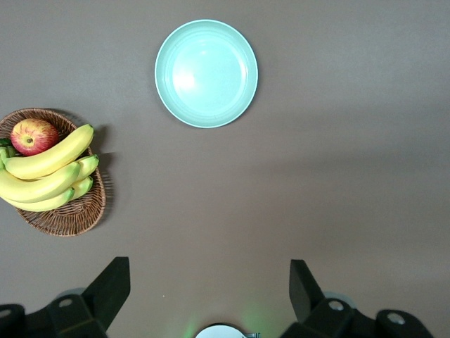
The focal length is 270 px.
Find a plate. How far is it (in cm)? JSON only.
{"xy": [207, 66], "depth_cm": 54.0}
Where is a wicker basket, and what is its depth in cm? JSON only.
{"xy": [80, 215], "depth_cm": 60.7}
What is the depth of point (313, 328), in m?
0.09
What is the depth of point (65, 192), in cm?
52.3
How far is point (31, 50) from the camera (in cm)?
52.9
